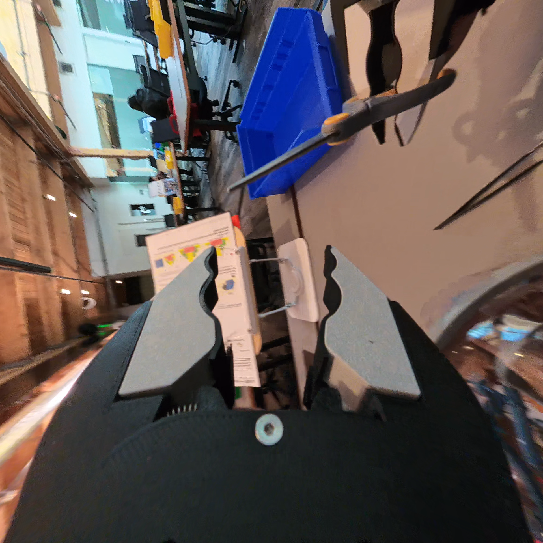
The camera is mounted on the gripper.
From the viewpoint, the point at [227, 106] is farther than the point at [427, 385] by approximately 9.8 ft.
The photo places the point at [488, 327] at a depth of 0.5 ft.
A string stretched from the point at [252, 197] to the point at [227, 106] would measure 10.6 ft.
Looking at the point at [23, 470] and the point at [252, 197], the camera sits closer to the point at [252, 197].
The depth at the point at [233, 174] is 11.1 ft.
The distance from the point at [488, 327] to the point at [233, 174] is 11.9 ft.
